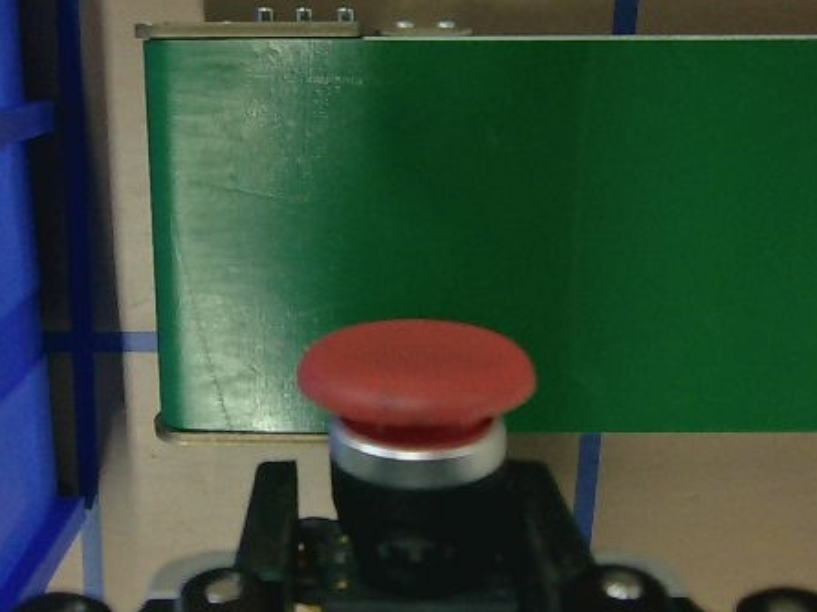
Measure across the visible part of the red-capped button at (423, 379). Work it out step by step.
Real span ~ 4.0 cm
Opposite edges: (299, 379), (535, 379)
Span in the image = 535 - 299 = 236 px
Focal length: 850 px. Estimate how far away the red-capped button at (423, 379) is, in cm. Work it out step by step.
Distance = focal length * real span / span in the image = 850 * 4.0 / 236 = 14.4 cm
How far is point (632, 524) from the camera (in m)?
0.413
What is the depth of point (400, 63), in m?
0.301
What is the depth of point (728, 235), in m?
0.312
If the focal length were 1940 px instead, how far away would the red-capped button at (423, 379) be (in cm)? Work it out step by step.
Distance = focal length * real span / span in the image = 1940 * 4.0 / 236 = 32.9 cm
